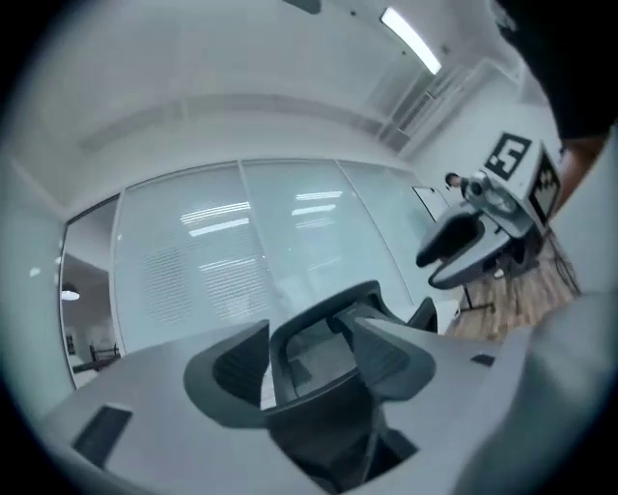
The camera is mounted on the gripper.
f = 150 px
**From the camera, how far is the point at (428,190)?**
1.573 meters

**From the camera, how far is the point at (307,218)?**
1.138 meters

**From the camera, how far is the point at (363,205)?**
1.398 meters

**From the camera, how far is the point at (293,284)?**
0.911 meters

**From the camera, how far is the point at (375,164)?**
1.843 meters

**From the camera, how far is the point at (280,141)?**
1.385 meters

